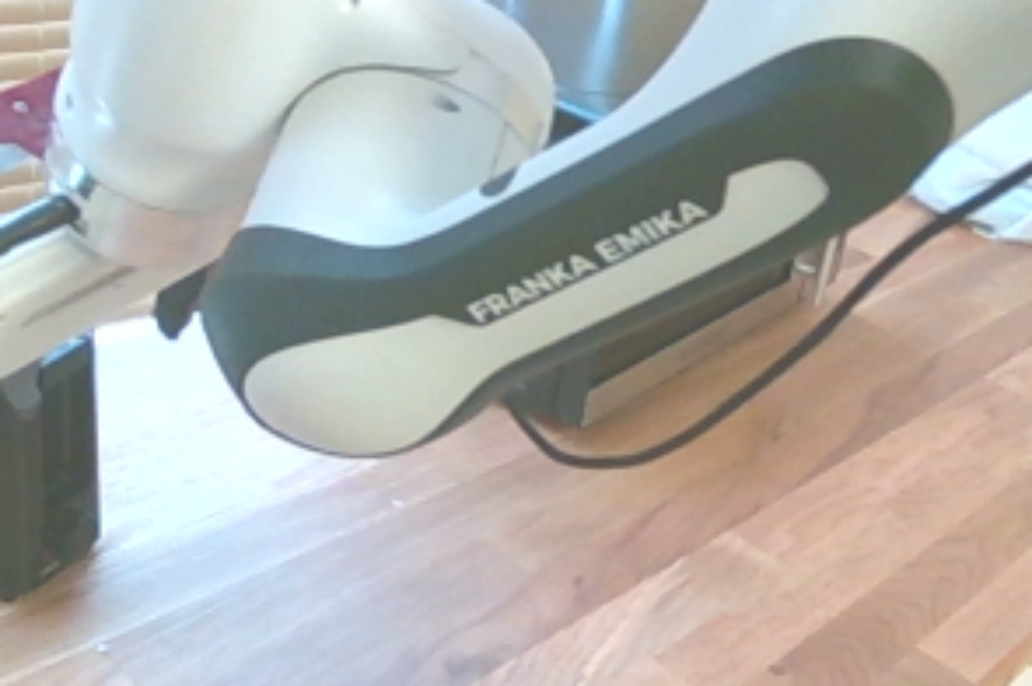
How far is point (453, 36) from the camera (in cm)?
49.2
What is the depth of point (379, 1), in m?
0.467
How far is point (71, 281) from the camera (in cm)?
56.8
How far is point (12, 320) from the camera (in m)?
0.559
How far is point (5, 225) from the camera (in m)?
0.535
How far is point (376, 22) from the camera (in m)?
0.469
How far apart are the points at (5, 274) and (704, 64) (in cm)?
30.7
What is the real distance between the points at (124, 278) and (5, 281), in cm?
7.0
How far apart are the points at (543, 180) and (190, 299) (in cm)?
36.4
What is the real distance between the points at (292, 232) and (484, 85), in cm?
9.2
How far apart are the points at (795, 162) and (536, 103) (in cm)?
16.5
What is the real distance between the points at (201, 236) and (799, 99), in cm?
28.0
